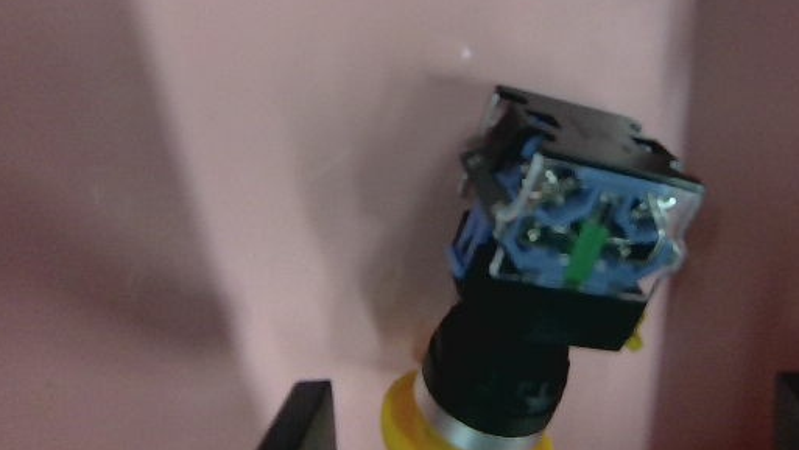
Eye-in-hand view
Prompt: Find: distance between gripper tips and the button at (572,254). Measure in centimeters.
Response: 5.2

